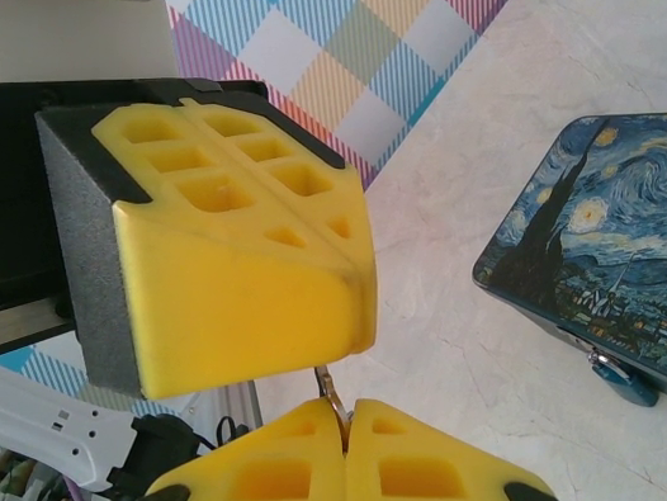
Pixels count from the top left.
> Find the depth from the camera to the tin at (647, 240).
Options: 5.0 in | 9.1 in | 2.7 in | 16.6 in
9.1 in
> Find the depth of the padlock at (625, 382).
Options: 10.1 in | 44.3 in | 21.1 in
10.1 in
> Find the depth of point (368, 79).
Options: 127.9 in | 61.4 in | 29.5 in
29.5 in
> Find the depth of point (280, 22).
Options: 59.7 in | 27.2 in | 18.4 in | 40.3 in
27.2 in
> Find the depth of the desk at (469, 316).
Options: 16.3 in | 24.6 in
16.3 in
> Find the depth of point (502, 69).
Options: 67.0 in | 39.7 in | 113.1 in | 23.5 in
23.5 in
